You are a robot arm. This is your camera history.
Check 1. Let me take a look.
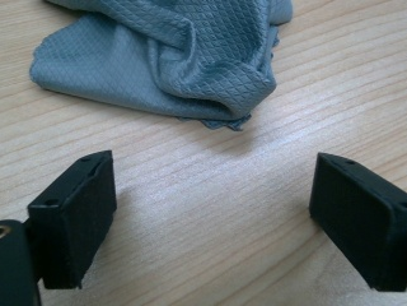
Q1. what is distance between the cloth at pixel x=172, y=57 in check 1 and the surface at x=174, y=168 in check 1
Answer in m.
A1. 0.052

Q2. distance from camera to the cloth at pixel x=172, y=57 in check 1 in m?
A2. 0.126

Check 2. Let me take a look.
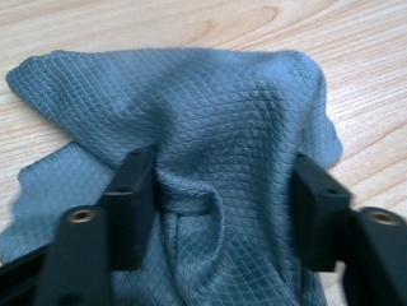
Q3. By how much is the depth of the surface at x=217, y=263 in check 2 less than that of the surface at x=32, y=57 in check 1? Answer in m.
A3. 0.054

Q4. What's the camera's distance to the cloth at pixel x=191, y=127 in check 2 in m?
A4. 0.086

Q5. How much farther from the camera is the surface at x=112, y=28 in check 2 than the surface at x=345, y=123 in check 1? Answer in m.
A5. 0.027

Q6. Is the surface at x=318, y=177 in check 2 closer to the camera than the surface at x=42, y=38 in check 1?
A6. Yes

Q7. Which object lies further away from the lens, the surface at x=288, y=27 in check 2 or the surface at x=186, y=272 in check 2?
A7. surface at x=288, y=27 in check 2

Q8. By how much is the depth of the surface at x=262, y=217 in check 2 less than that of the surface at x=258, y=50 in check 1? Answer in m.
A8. 0.025

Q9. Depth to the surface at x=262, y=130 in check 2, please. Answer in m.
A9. 0.086

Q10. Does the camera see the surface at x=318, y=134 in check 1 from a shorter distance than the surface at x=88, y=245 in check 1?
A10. No

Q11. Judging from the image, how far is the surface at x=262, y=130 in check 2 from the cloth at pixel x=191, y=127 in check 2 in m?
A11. 0.022

